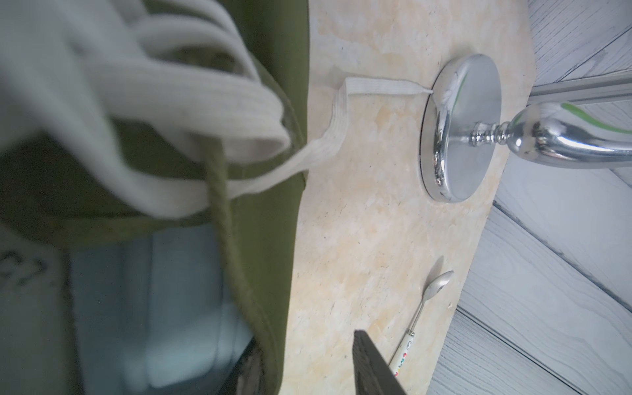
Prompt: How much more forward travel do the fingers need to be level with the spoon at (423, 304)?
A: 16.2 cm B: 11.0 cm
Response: A

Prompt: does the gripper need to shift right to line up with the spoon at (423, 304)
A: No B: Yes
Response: B

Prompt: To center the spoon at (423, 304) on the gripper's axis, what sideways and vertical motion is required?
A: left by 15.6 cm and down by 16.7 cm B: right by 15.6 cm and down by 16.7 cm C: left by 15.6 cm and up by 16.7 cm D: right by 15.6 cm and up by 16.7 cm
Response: B

